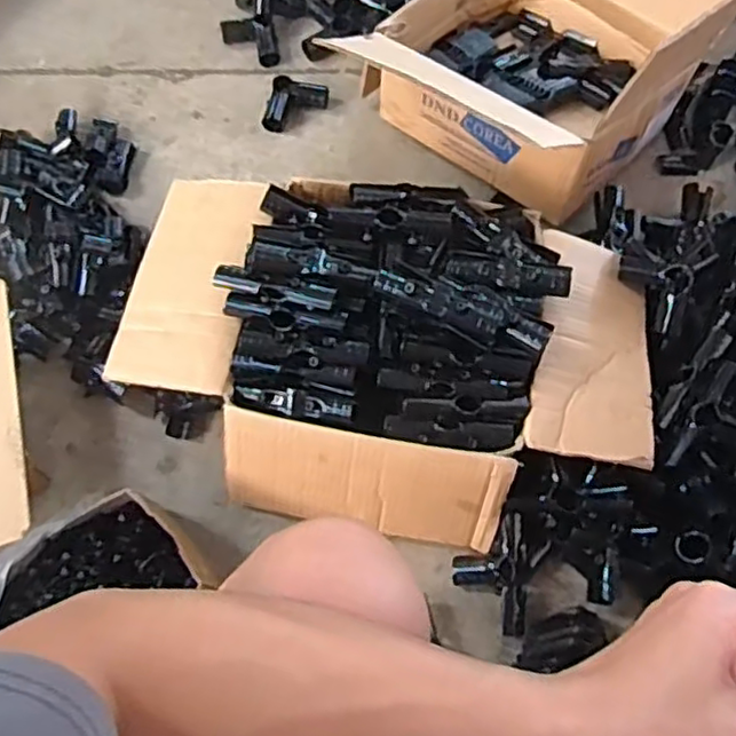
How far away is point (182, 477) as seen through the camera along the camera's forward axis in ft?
2.820

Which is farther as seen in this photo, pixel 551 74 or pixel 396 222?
pixel 551 74

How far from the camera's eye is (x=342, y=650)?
0.335m

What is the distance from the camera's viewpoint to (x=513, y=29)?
42.15 inches

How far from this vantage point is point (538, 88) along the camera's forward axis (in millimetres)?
984

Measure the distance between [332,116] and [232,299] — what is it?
0.431m

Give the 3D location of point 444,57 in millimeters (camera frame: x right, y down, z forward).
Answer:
(106, -430, 1008)

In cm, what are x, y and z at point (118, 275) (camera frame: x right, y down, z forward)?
(-31.4, -11.7, 93.0)

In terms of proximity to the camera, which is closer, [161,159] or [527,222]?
[527,222]

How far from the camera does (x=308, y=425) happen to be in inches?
30.22

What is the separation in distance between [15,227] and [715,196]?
94.4cm

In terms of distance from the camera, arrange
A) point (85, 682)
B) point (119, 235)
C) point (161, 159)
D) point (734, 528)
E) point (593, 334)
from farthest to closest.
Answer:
point (161, 159), point (119, 235), point (593, 334), point (734, 528), point (85, 682)

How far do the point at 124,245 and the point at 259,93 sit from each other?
0.321 m

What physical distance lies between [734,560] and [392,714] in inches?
21.89

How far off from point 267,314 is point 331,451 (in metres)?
0.158

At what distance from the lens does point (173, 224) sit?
0.830 metres

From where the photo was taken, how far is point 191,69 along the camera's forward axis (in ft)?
3.644

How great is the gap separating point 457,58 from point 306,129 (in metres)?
0.235

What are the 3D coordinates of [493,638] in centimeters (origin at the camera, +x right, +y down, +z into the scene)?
(13.6, 29.1, 79.3)

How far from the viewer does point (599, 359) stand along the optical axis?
0.798m

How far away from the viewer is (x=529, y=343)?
29.13 inches

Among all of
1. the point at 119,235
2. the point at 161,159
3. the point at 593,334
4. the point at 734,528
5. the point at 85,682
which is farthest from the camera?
the point at 161,159

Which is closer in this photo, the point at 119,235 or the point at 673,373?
the point at 673,373
